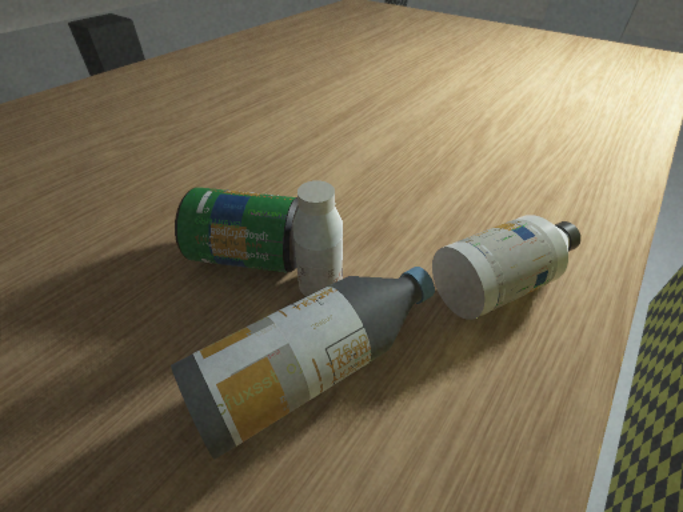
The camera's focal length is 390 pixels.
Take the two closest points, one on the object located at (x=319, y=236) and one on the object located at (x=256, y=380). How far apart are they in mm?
19
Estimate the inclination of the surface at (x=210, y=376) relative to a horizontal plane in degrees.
7
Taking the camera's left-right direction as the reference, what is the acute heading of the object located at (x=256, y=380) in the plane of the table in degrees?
34
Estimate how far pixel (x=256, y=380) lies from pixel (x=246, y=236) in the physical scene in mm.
146
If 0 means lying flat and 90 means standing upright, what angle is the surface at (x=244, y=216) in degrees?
29
